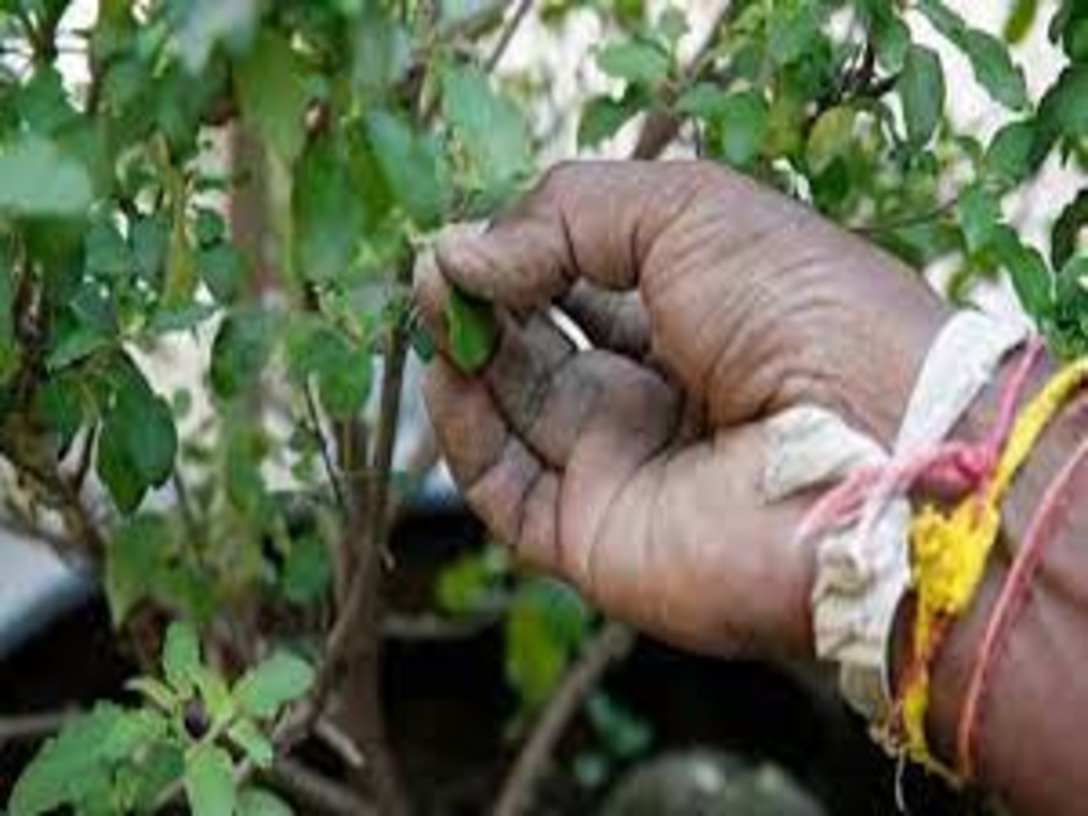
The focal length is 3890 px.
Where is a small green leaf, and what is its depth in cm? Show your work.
Location: (325, 213)
Endpoints: (323, 138), (327, 281)
Size in pixels = sqrt((327 - 323)^2 + (281 - 138)^2) = 143 px
Physical size: about 2.5 cm
Depth = focal length * physical size / size in pixels = 3890 * 2.5 / 143 = 68.0 cm
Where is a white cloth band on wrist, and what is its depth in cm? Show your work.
Location: (883, 523)
Endpoints: (844, 696), (956, 315)
Size in pixels = sqrt((956 - 844)^2 + (696 - 315)^2) = 397 px
Physical size: about 7.8 cm
Depth = focal length * physical size / size in pixels = 3890 * 7.8 / 397 = 76.4 cm
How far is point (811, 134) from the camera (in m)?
0.84
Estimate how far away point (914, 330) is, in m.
0.78
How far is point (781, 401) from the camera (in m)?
0.78
